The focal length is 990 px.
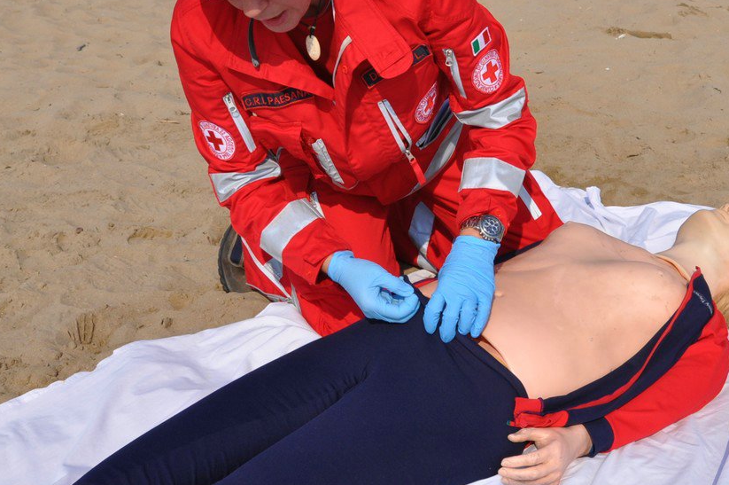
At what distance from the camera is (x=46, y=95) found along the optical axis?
5.00 m

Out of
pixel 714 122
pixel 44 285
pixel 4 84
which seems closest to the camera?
pixel 44 285

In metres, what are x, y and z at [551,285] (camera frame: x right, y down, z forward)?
(0.46, 0.11, 2.44)

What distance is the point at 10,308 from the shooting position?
10.9ft

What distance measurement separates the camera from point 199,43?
99.5 inches

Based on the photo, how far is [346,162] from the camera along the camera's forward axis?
2638 mm

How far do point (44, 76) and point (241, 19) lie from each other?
3075mm

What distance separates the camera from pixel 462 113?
8.85ft

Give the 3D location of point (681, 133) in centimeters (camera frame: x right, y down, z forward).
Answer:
(143, -49, 433)

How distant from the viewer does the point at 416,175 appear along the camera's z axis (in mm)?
2817

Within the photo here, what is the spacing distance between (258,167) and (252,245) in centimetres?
26

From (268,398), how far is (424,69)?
0.94 m

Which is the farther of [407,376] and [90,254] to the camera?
[90,254]

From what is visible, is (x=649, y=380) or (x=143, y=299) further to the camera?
(x=143, y=299)

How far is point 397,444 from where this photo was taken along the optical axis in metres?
2.15

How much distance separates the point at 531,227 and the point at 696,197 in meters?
1.20

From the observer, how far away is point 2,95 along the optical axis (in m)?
5.03

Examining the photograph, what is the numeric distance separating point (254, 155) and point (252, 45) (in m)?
0.35

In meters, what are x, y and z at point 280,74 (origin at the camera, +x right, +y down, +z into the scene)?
(-0.21, -0.42, 2.46)

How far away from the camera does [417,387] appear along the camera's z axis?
221 centimetres

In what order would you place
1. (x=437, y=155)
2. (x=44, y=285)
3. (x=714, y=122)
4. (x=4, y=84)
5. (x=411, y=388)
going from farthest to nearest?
(x=4, y=84) → (x=714, y=122) → (x=44, y=285) → (x=437, y=155) → (x=411, y=388)

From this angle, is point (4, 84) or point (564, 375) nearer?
point (564, 375)

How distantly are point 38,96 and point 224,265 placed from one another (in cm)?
213
